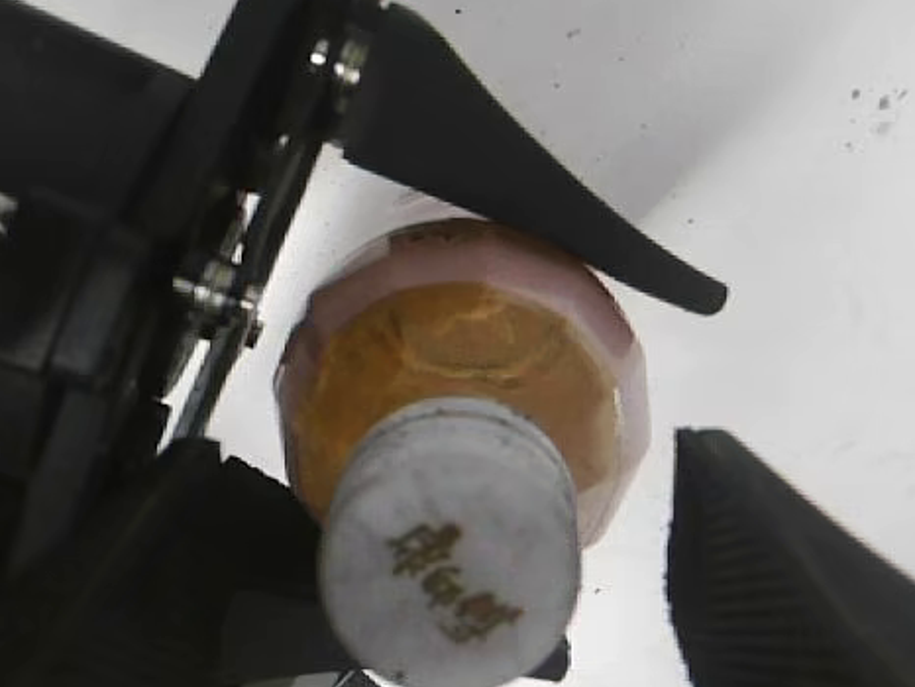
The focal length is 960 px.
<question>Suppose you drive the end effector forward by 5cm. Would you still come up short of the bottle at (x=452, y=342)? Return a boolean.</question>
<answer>false</answer>
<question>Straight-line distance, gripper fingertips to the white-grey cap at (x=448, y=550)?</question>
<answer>about 2cm</answer>
